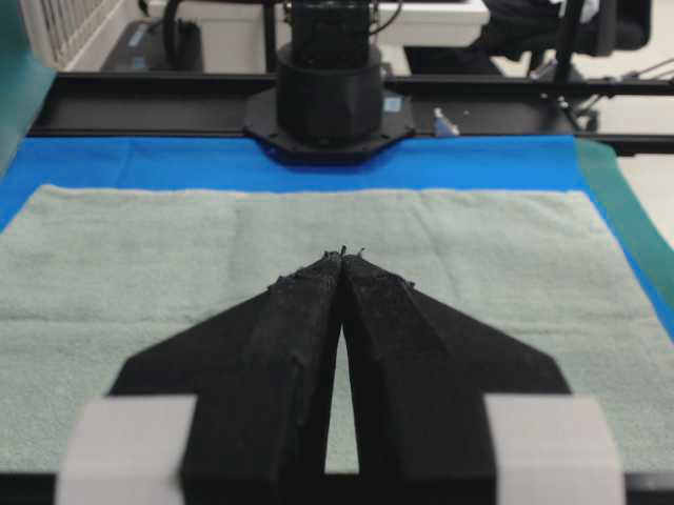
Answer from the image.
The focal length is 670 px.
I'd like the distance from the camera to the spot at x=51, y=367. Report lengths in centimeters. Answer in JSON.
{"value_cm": 9.1}
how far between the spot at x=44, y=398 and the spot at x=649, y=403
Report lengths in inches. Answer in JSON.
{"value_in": 3.2}
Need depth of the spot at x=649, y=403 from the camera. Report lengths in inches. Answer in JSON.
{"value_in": 3.5}
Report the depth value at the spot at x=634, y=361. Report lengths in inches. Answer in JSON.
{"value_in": 3.7}
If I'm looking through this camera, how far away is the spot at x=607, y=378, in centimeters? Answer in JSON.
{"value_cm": 9.9}
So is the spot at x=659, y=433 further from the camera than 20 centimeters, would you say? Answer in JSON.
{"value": false}
